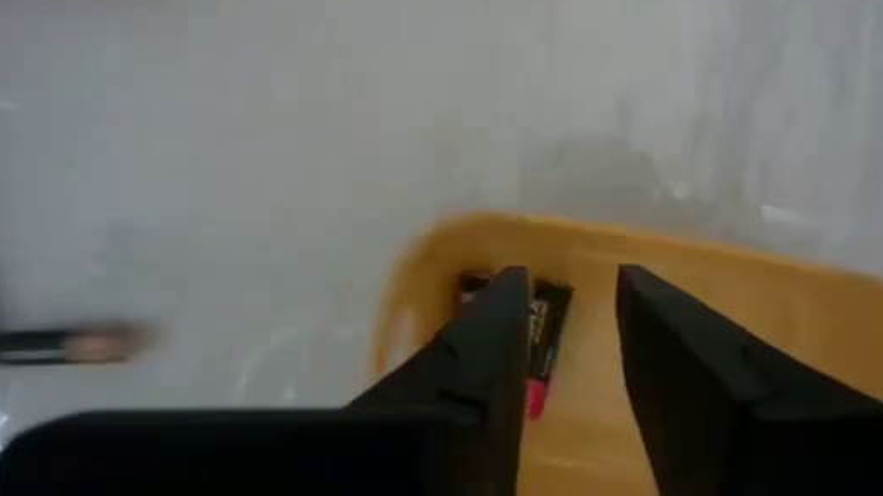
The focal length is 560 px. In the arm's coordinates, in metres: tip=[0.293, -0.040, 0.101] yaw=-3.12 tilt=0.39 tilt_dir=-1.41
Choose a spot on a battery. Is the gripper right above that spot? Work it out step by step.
Battery: pixel (545, 346)
Spot straight below the gripper: (564, 252)
Offset right in the picture ~ -0.008 m
Offset up in the picture ~ -0.035 m
Picture right, in the arm's axes = (cos(yaw), sin(yaw)) = (cos(-3.12), sin(-3.12)) = (-1.000, -0.022)
Picture up, in the arm's axes = (-sin(yaw), cos(yaw)) = (0.022, -1.000)
Move = offset right * picture right + offset up * picture up = -0.008 * (-1.000, -0.022) + (-0.035) * (0.022, -1.000) = (0.007, 0.035) m
Goal = tip + move = (0.293, -0.040) + (0.007, 0.035) = (0.300, -0.005) m
Length of the move = sqrt(0.007**2 + 0.035**2) = 0.036 m
Lined up (within 0.02 m)? 0.036 >= 0.02, so no
